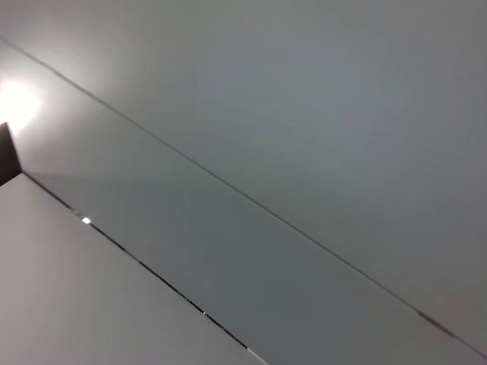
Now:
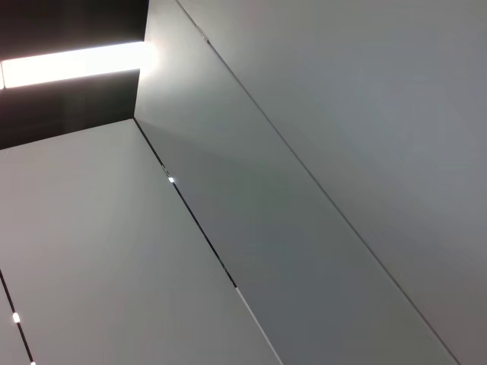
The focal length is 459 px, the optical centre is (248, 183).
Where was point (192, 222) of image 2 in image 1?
[123, 254]
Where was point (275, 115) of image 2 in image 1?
[155, 125]
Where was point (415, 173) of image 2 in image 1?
[298, 139]
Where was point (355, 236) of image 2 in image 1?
[273, 213]
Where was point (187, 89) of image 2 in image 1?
[63, 126]
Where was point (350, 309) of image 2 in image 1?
[295, 280]
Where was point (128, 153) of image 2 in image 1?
[31, 210]
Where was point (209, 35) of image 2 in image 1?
[61, 67]
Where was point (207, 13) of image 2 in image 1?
[49, 46]
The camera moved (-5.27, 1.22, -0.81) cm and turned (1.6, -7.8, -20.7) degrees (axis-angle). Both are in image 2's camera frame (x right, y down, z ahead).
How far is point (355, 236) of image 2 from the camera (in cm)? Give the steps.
Match in image 1: (273, 213)
Lens distortion: small
Without the rotation = (273, 213) rotated by (-1.6, 7.8, 20.7) degrees = (320, 245)
Shift in x = 320 - 355 = -35 px
Pixels from centre = 320 - 248 = 72 px
Depth = (focal length * move right - pixels from centre * move ahead) / shift = (459 * (-5.27) - 72 * (-0.81)) / (-35) = (-2418.93 - (-58.32)) / (-35) = -2360.61 / (-35) = 67.4 cm
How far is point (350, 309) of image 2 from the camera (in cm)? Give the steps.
Match in image 1: (295, 280)
Lens distortion: small
Without the rotation = (295, 280) rotated by (-1.6, 7.8, 20.7) degrees = (318, 317)
Shift in x = 318 - 350 = -32 px
Pixels from centre = 318 - 248 = 70 px
Depth = (focal length * move right - pixels from centre * move ahead) / shift = (459 * (-5.27) - 70 * (-0.81)) / (-32) = (-2418.93 - (-56.7)) / (-32) = -2362.23 / (-32) = 73.8 cm
